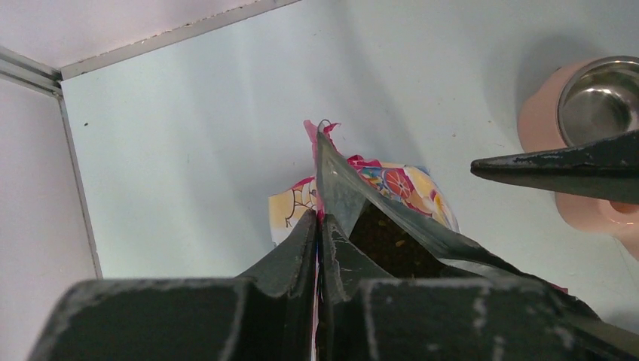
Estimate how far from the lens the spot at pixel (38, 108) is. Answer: About 479 mm from the camera.
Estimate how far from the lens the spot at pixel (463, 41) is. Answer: About 433 mm from the camera.
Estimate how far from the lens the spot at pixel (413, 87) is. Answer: About 434 mm from the camera.
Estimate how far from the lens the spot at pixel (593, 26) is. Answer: About 419 mm from the camera.
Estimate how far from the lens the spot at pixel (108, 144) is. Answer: About 469 mm from the camera.
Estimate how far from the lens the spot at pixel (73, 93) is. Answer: About 480 mm from the camera.
